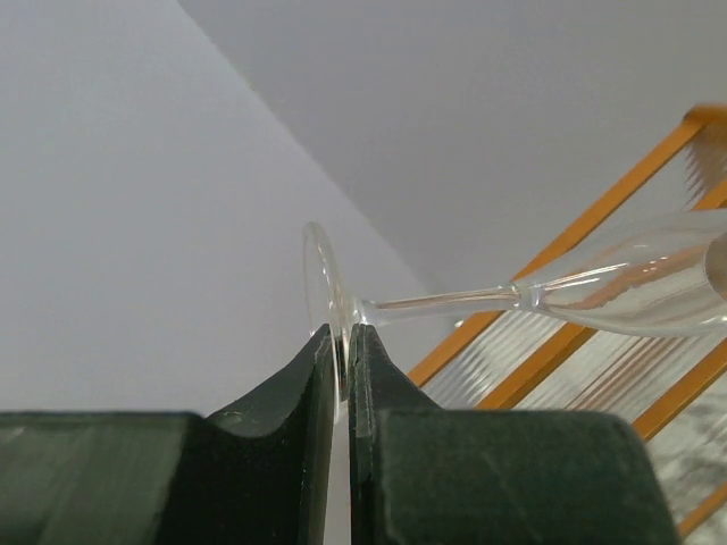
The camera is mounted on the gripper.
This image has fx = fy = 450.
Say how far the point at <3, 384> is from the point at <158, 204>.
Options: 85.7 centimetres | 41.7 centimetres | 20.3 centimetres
20.3 centimetres

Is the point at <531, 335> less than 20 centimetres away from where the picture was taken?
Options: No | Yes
No

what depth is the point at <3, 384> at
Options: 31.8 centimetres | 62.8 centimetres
31.8 centimetres

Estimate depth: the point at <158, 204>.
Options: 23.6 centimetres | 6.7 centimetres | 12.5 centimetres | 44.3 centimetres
44.3 centimetres

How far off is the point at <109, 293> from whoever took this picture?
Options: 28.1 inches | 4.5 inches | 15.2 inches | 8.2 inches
15.2 inches

